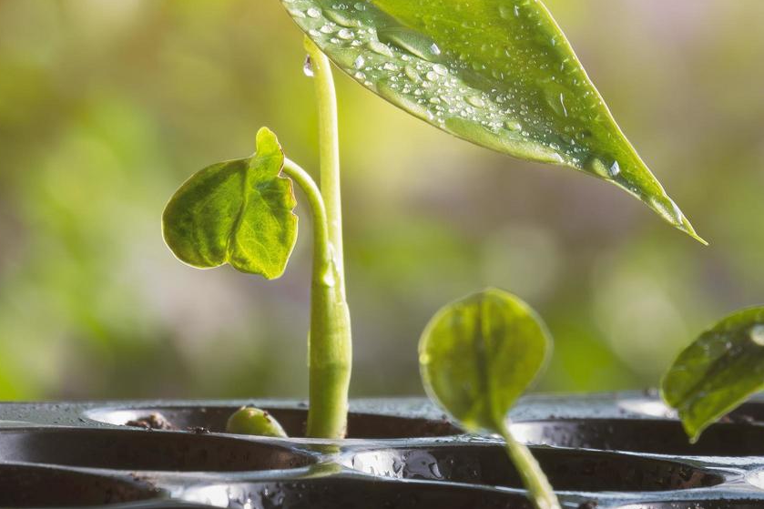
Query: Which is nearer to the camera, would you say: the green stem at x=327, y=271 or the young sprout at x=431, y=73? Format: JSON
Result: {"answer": "young sprout"}
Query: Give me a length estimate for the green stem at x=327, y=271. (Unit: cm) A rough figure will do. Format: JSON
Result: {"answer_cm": 5}
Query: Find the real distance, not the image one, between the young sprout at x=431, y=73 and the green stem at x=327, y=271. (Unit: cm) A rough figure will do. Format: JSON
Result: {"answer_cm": 4}
